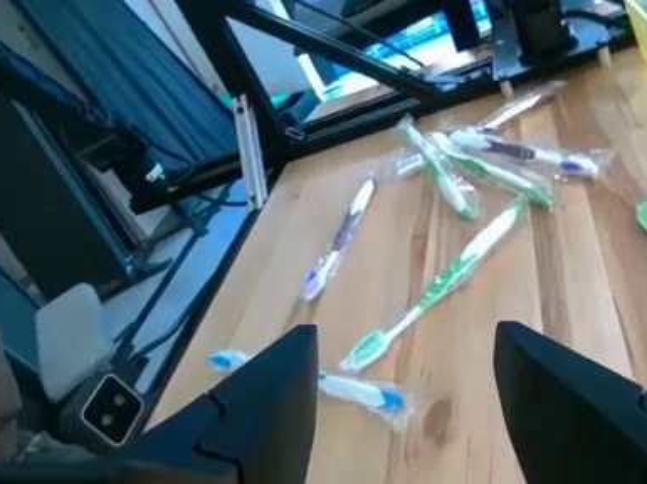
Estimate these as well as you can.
Tell me whether the jaws would still fall short of the toothbrush @ (x=370, y=350) once pushed 12 inches along their axis.
[1] Yes
[2] No
[2] No
For the toothbrush @ (x=370, y=350), give the up-or-down offset from the gripper's boresight in the wrist image.
[1] up 5.8 inches
[2] down 5.8 inches
[2] down 5.8 inches
